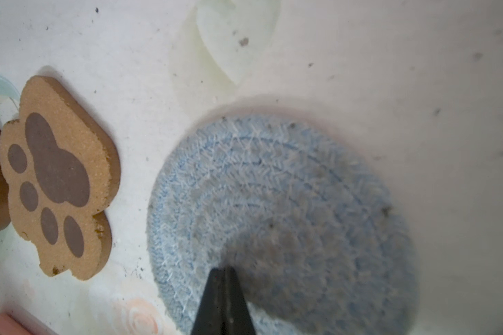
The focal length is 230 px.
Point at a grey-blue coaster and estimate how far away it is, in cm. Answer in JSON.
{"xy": [268, 201], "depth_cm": 8.4}
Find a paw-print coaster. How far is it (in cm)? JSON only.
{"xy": [58, 151], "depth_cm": 13.8}
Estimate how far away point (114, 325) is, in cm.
14.9
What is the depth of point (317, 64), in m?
0.08
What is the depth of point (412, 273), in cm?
7.1
